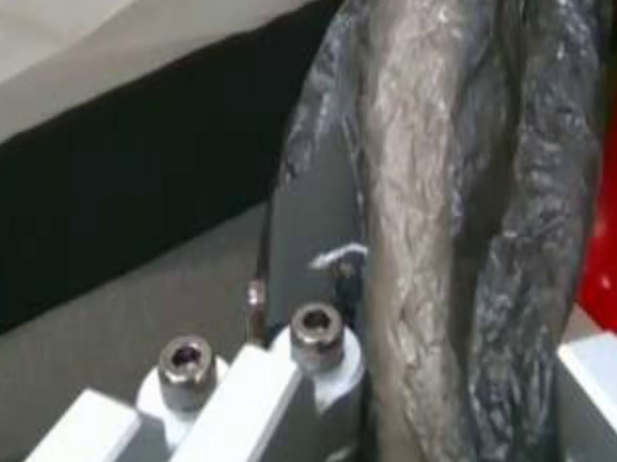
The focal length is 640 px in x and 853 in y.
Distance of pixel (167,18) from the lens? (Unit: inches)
12.9 in or so.

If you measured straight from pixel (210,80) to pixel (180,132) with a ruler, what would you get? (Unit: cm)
3.4 cm

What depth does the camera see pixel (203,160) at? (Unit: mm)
That's 433 mm.

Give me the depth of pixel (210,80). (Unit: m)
The camera is 0.395 m from pixel (210,80).

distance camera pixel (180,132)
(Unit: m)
0.408 m from the camera.

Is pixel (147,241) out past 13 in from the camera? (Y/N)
Y

